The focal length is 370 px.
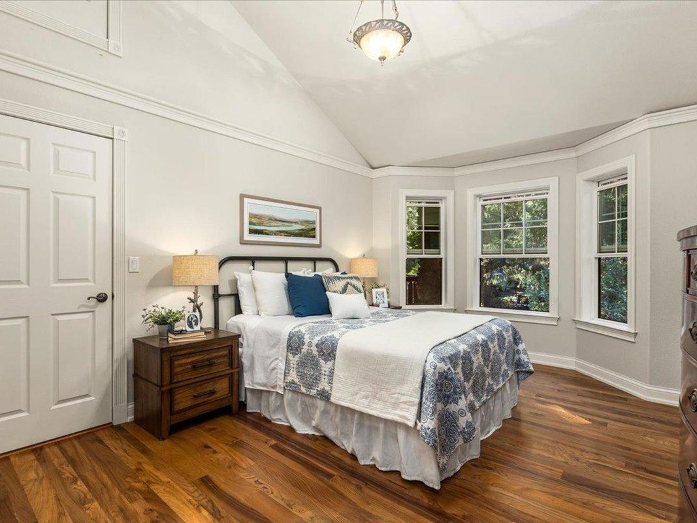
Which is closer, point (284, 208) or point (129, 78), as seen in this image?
point (129, 78)

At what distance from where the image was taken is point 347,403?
92.7 inches

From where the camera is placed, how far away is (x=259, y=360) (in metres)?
2.99

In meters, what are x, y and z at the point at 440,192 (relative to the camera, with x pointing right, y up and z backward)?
(1.29, 0.96, -5.23)

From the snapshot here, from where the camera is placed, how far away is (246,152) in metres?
3.80

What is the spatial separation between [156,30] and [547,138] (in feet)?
12.8

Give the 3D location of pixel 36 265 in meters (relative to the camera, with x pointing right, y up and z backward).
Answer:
(-2.11, -0.03, -2.53)

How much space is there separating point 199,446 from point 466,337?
193 cm

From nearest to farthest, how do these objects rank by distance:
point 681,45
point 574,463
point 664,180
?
point 574,463, point 681,45, point 664,180

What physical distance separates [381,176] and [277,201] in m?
1.85

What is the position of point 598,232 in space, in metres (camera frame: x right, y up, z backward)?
(2.82, 0.33, -4.23)

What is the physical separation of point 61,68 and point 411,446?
3388 mm

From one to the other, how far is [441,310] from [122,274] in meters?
3.90

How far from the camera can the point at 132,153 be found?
2955 millimetres

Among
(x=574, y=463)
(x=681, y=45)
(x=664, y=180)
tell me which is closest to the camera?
(x=574, y=463)

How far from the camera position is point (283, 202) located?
414 centimetres

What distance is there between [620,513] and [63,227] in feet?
12.3

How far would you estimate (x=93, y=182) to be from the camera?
2.76 metres

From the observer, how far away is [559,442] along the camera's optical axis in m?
2.57

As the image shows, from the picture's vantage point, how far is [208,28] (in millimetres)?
3468

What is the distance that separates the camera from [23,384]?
2479mm

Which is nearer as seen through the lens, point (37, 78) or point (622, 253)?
point (37, 78)
